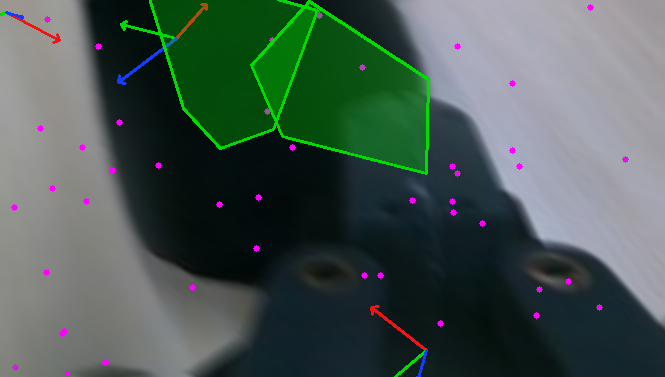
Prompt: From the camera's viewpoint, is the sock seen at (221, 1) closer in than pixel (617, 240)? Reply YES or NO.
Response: NO

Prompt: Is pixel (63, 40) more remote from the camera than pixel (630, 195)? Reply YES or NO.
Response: YES

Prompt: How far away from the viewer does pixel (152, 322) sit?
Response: roughly 17.2 centimetres

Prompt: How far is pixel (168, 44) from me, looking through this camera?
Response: roughly 19.3 centimetres

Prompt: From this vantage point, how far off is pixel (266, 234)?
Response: roughly 16.9 centimetres

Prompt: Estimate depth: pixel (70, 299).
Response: roughly 17.7 centimetres

